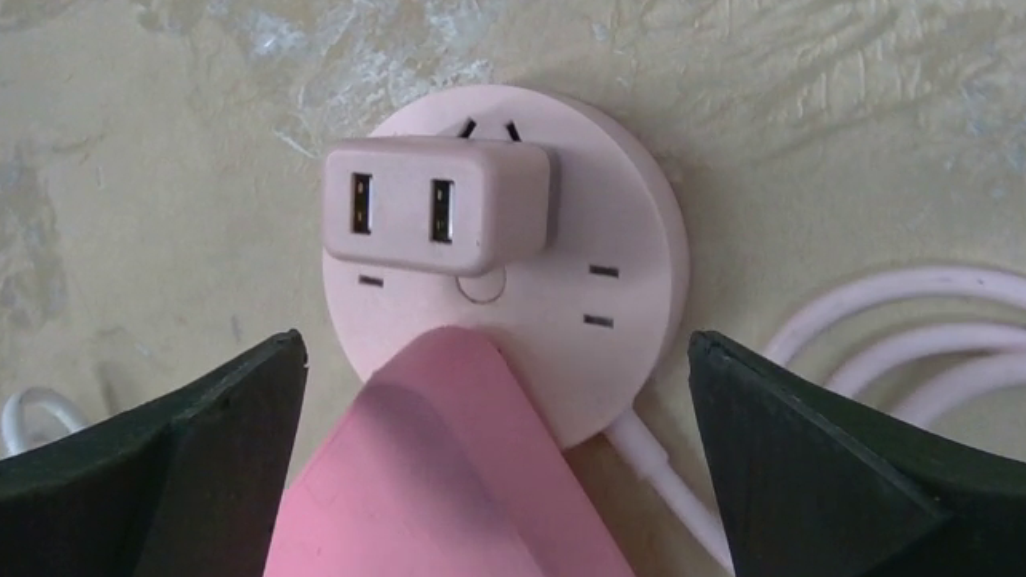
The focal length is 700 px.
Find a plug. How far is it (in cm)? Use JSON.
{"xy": [435, 200], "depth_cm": 14.6}
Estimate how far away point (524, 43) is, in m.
0.206
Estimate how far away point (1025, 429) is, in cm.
16.2
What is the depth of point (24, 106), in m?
0.301
